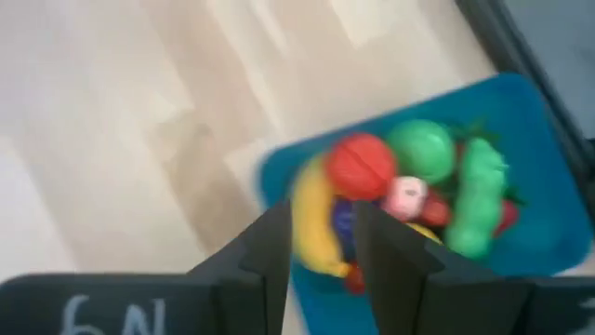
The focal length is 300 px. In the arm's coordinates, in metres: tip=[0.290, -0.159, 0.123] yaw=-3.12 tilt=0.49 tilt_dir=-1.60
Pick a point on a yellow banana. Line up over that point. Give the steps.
Yellow banana: pixel (317, 247)
Spot straight below the gripper: (307, 211)
Gap right in the image: about 0.007 m
Gap up in the image: about -0.025 m
Image right, in the arm's axes = (cos(yaw), sin(yaw)) = (cos(-3.12), sin(-3.12)) = (-1.000, -0.022)
Image up, in the arm's axes = (-sin(yaw), cos(yaw)) = (0.022, -1.000)
Move = gap right * image right + gap up * image up = 0.007 * (-1.000, -0.022) + (-0.025) * (0.022, -1.000) = (-0.008, 0.025) m
Target = tip + move = (0.290, -0.159) + (-0.008, 0.025) = (0.282, -0.134) m
Length of the move = sqrt((-0.008)^2 + 0.025^2) = 0.026 m
Lined up already (within 0.02 m)? 0.026 >= 0.02, so no
